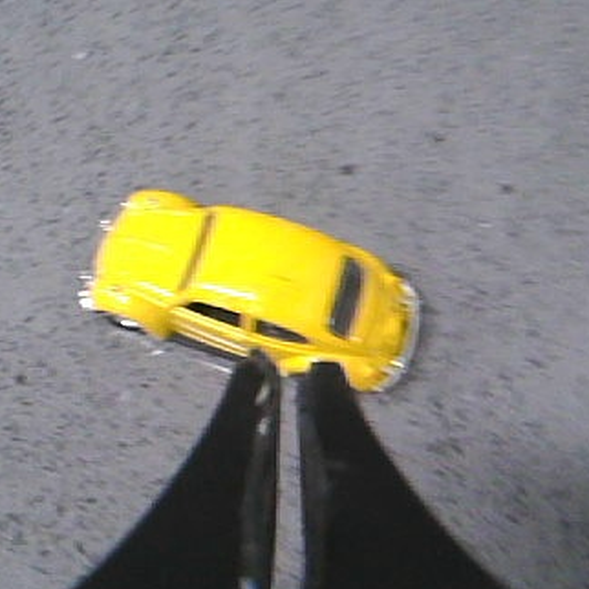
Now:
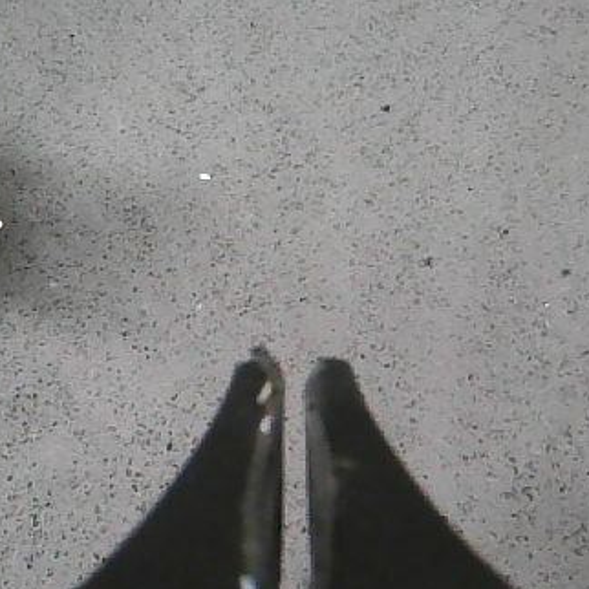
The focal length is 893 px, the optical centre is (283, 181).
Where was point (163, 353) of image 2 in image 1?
[17, 265]
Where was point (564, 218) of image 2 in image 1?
[506, 126]
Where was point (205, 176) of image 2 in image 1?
[81, 55]
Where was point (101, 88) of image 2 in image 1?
out of view
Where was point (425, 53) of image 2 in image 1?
out of view
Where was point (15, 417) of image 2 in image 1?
out of view
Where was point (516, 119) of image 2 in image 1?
[456, 11]
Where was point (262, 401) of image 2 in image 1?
on the gripper
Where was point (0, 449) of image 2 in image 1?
out of view
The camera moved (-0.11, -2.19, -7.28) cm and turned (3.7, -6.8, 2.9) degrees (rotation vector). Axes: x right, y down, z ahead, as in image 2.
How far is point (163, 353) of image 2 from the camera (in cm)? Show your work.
In image 1: (17, 265)
Lens distortion: small
Without the rotation = (17, 265) rotated by (-3.7, 6.8, -2.9) degrees = (133, 331)
Disparity in x = 133 − 163 = -30 px
Pixels from centre = 133 − 283 = -150 px
Depth = (focal length × move right − pixels from centre × move ahead) ÷ disparity = (893 × (-0.11) − (-150) × (-7.28)) ÷ (-30) = (-98.23 − 1092) ÷ (-30) = -1190.23 ÷ (-30) = 39.7 cm
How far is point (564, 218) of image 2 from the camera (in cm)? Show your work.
In image 1: (506, 126)
Lens distortion: small
Without the rotation = (506, 126) rotated by (-3.7, 6.8, -2.9) degrees = (620, 168)
Disparity in x = 620 − 564 = 56 px
Pixels from centre = 620 − 283 = 337 px
Depth = (focal length × move right − pixels from centre × move ahead) ÷ disparity = (893 × (-0.11) − 337 × (-7.28)) ÷ 56 = (-98.23 − (-2453.36)) ÷ 56 = 2355.13 ÷ 56 = 42.1 cm
